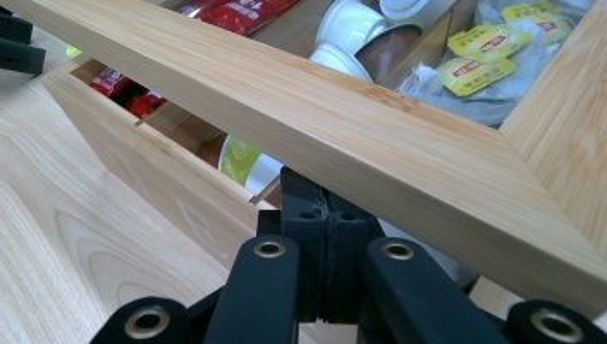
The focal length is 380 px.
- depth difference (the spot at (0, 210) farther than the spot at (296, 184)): 136 millimeters
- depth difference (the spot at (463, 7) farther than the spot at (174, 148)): 57 millimeters
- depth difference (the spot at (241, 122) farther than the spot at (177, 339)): 45 millimeters
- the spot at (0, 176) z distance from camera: 249 millimeters
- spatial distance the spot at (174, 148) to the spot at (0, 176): 195 millimeters
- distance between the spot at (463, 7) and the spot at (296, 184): 163 millimeters
